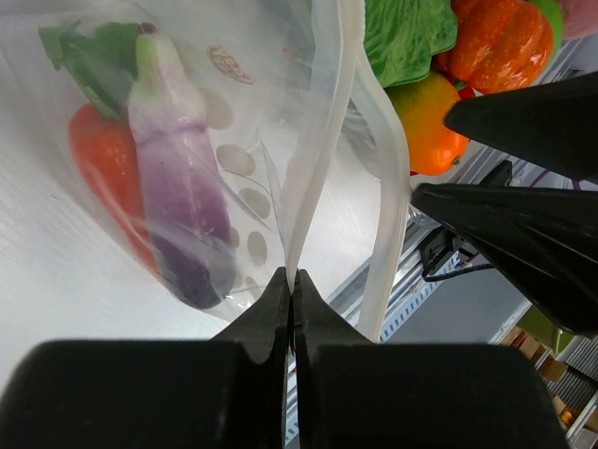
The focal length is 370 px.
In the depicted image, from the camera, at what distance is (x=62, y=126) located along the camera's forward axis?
20.8cm

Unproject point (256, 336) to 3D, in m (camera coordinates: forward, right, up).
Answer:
(0.081, -0.009, -0.024)

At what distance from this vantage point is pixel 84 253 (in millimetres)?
245

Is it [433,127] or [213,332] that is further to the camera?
[213,332]

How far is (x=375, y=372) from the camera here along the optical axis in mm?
32

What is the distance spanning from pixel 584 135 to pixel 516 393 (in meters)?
0.15

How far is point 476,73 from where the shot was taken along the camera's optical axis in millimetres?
240

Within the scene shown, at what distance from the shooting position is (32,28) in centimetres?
18.4

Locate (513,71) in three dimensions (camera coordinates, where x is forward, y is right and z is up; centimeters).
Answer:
(23.6, 13.8, 9.9)

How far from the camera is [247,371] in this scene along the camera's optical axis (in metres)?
0.04

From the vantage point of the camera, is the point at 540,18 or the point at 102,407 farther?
the point at 540,18

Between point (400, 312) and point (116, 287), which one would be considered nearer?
point (116, 287)

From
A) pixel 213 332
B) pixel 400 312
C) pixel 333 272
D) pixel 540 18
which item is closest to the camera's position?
pixel 540 18

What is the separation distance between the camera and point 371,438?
0.095 ft

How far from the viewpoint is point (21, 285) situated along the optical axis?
0.754 ft

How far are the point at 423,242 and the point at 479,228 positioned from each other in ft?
1.21

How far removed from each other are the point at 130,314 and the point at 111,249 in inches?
2.33

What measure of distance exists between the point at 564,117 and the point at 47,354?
167 millimetres

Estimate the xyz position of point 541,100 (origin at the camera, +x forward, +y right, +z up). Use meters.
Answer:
(0.134, 0.089, 0.046)

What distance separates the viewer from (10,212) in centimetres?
21.1

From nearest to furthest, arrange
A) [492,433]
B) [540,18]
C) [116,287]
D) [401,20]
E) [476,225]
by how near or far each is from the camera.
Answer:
[492,433] → [476,225] → [401,20] → [540,18] → [116,287]

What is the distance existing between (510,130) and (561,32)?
22.8 cm

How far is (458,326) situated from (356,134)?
515 millimetres
